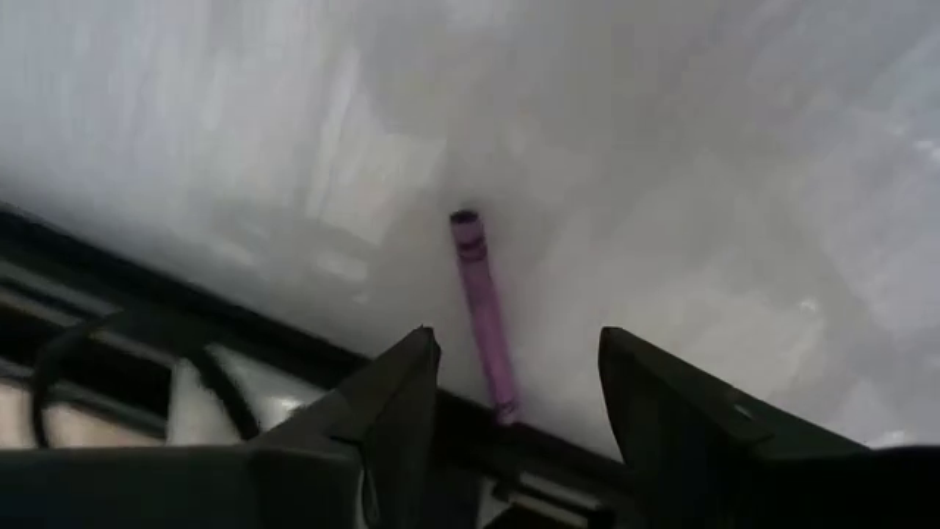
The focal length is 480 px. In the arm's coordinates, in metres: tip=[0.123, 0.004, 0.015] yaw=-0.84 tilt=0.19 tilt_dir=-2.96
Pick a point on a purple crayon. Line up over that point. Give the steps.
Purple crayon: pixel (482, 312)
Going straight down, the gripper lands at: (520, 296)
Gap right in the picture ≈ -0.010 m
Gap up in the picture ≈ -0.005 m
Picture right, in the arm's axes = (cos(yaw), sin(yaw)) = (cos(-0.84), sin(-0.84)) = (0.667, -0.745)
Picture up, in the arm's axes = (-sin(yaw), cos(yaw)) = (0.745, 0.667)
Move = gap right * picture right + gap up * picture up = -0.010 * (0.667, -0.745) + (-0.005) * (0.745, 0.667) = (-0.010, 0.004) m
Target = tip + move = (0.123, 0.004) + (-0.010, 0.004) = (0.113, 0.008) m
Length of the move = sqrt((-0.010)^2 + 0.004^2) = 0.011 m
Already lined up (within 0.02 m)? 0.011 < 0.02, so yes
